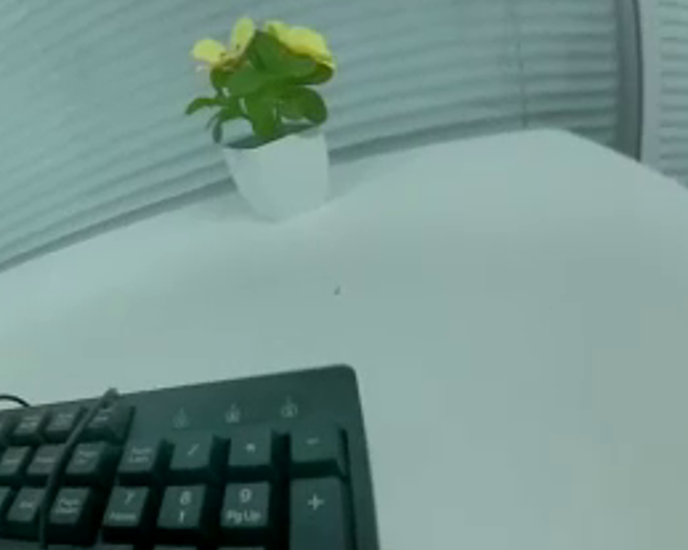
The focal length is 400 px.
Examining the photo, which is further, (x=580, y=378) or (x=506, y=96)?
(x=506, y=96)

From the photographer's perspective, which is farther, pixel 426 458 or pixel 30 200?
pixel 30 200

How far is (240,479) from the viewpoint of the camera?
10.5cm

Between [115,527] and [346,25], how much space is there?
44.4 cm

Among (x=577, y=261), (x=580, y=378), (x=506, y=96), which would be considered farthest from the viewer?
(x=506, y=96)

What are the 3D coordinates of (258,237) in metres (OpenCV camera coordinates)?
(-0.058, -0.027, 0.281)

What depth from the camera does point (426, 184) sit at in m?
0.309

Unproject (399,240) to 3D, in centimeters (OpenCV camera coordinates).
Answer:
(3.2, -2.0, 24.4)

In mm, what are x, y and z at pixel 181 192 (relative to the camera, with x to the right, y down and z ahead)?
(-167, -94, 413)

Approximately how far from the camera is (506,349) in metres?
0.162

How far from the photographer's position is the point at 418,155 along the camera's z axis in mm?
367

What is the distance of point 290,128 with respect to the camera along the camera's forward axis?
27.5 centimetres

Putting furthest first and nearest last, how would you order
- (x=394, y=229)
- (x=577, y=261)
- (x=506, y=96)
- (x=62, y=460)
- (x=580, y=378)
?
(x=506, y=96) > (x=394, y=229) > (x=577, y=261) > (x=580, y=378) > (x=62, y=460)

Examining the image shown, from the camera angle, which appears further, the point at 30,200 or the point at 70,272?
the point at 30,200

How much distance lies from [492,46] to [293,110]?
26.7cm

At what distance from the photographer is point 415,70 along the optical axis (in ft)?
1.365

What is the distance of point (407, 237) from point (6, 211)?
0.483 m

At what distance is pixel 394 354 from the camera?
16.6 cm

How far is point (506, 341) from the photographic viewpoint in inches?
6.51

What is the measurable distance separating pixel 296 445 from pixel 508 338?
10.0 cm

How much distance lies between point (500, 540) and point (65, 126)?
518 millimetres

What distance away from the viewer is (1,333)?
0.805 feet

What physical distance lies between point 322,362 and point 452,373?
0.170 feet
